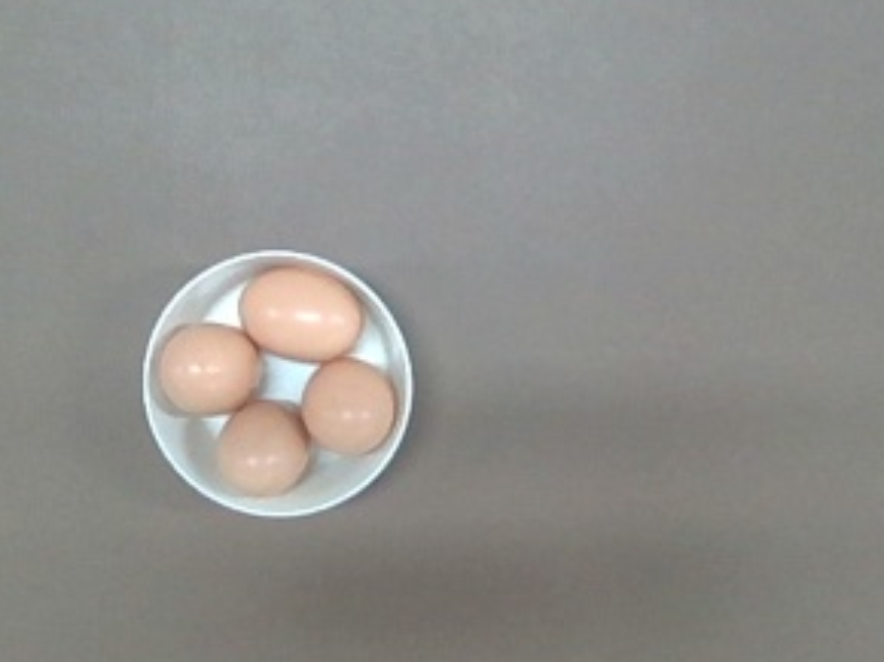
The smooth tan-brown egg located at (266,443) would end up on which side, left or right, if the picture were turned through 180°?
(A) left
(B) right
B
Suppose you stand behind the camera facing the same way. Which shoulder, left or right, is the smooth tan-brown egg located at (266,443) farther from?
(A) left
(B) right
B
Suppose the smooth tan-brown egg located at (266,443) exactly fills one box and the bowl located at (211,297) exactly fills another. Which box holds the bowl located at (211,297), the smaller box or the bigger box?
(A) the smaller box
(B) the bigger box
B
Suppose the bowl located at (211,297) gets the label 'larger item' and the smooth tan-brown egg located at (266,443) gets 'smaller item'. Is that labeling mistaken?
(A) yes
(B) no
B
